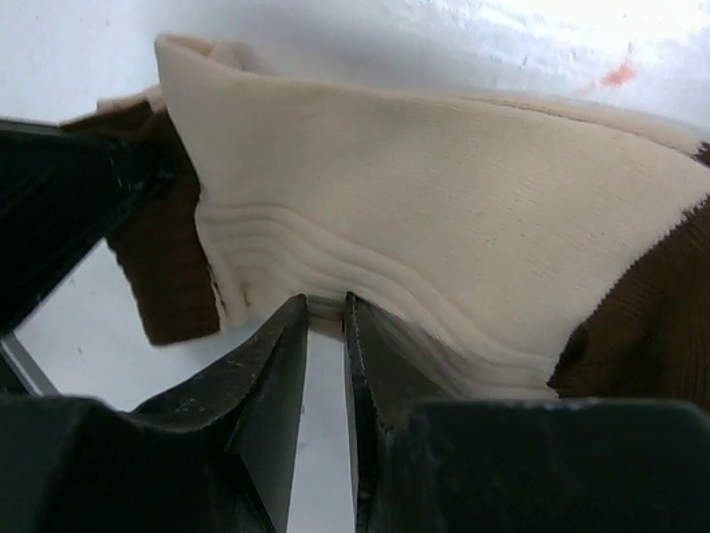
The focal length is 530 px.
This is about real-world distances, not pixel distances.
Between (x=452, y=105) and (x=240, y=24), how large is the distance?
3.24 inches

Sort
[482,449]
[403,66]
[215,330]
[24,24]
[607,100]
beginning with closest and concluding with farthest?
[482,449]
[607,100]
[403,66]
[215,330]
[24,24]

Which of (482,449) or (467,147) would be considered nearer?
(482,449)

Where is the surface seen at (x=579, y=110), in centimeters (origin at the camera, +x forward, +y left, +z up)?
(10.7, -4.6, 3.2)

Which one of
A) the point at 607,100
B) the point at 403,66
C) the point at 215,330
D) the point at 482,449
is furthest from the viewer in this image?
the point at 215,330

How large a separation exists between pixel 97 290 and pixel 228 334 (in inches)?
3.91

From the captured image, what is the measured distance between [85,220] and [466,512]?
15.2 cm

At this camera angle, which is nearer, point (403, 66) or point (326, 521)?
point (403, 66)

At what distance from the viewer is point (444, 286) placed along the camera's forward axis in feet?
0.42

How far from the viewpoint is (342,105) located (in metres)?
0.13

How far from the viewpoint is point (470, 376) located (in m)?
0.13

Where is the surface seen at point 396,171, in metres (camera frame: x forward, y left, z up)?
(0.130, -0.010, 0.024)

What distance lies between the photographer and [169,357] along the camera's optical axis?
224 mm

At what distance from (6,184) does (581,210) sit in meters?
0.14

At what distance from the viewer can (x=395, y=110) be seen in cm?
12.5

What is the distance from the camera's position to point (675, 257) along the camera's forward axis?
3.77 inches

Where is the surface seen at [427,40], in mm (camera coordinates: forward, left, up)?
(125, -17, 54)

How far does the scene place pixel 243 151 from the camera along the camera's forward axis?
0.15m

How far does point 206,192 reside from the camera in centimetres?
16.1

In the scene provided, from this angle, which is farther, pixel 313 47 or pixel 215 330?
pixel 215 330

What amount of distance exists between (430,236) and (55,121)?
0.21 m

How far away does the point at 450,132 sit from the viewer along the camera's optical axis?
120 millimetres

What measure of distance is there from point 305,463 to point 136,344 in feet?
0.35
